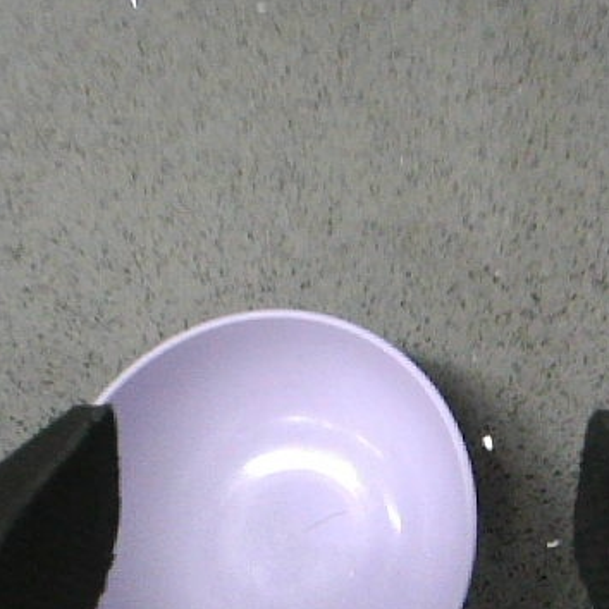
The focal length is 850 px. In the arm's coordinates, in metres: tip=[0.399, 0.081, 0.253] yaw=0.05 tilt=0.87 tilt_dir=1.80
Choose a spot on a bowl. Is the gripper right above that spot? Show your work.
Bowl: at (286, 561)
Spot straight below the gripper: (442, 583)
Gap right in the picture ≈ -0.056 m
Gap up in the picture ≈ 0.012 m
Picture right, in the arm's axes = (cos(yaw), sin(yaw)) = (cos(0.05), sin(0.05)) = (0.999, 0.050)
Picture up, in the arm's axes = (-sin(yaw), cos(yaw)) = (-0.050, 0.999)
Move = gap right × picture right + gap up × picture up = -0.056 × (0.999, 0.050) + 0.012 × (-0.050, 0.999) = (-0.057, 0.009) m
New position = tip + move = (0.399, 0.081) + (-0.057, 0.009) = (0.342, 0.090) m
Length of the move = √((-0.057)² + 0.009²) = 0.058 m
Lined up (within 0.02 m)? 0.058 ≥ 0.02, so no
